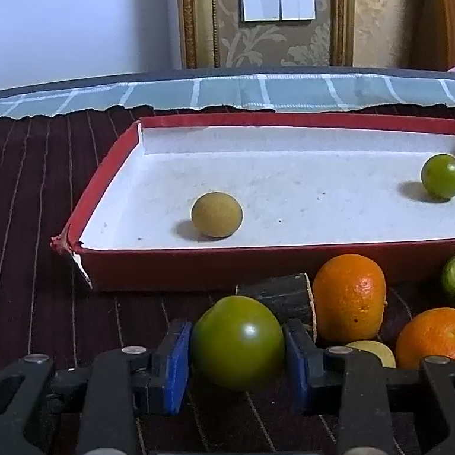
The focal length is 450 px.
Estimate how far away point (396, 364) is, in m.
0.176
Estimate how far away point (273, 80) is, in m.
0.592
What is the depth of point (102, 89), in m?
0.596
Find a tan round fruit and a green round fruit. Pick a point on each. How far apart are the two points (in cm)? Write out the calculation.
Tan round fruit: pixel (216, 212), depth ≈ 26.9 cm
Green round fruit: pixel (239, 337), depth ≈ 13.3 cm
Difference in the image plane ≈ 4.3 cm
Depth difference = 26.9 - 13.3 = 13.6 cm
Distance = sqrt(difference in the image plane^2 + depth difference^2) = sqrt(4.3^2 + 13.6^2) = 14.3 cm
